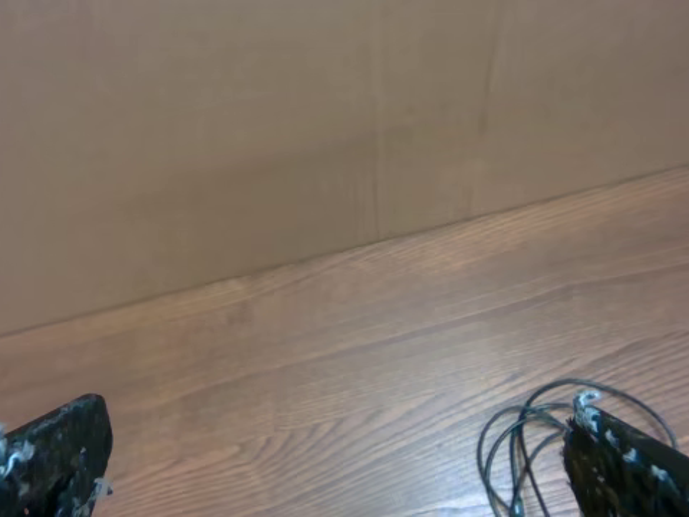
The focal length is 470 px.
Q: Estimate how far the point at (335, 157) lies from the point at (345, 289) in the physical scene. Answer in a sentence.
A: They're about 20.7 cm apart.
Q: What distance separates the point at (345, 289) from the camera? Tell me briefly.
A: Somewhere near 70.3 cm.
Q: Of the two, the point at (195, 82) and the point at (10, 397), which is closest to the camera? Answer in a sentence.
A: That's the point at (195, 82).
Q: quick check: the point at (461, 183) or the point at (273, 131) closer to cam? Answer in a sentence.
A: The closer one is the point at (273, 131).
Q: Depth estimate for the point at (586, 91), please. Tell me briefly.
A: 59.4 cm.
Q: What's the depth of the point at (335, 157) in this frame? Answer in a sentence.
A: It's about 59.2 cm away.
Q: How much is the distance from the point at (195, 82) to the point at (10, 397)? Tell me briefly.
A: 53.5 cm or so.
